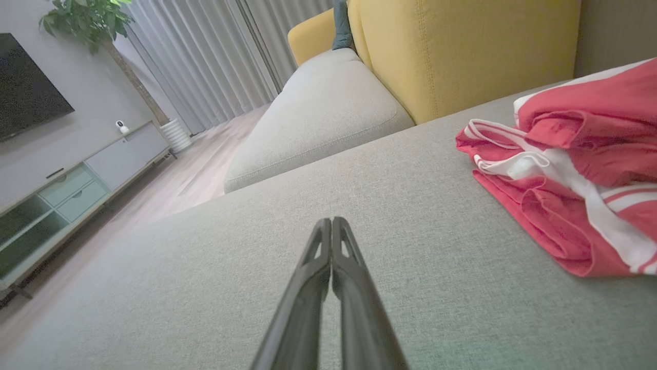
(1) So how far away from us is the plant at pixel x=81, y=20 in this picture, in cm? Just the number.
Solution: 239.1
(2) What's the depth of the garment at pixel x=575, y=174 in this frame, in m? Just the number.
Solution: 0.186
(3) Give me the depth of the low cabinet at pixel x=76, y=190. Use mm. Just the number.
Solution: 1902
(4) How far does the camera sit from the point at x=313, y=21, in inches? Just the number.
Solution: 96.1
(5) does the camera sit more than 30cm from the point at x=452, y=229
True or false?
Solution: false
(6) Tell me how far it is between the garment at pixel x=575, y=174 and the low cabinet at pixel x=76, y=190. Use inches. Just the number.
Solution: 108.7
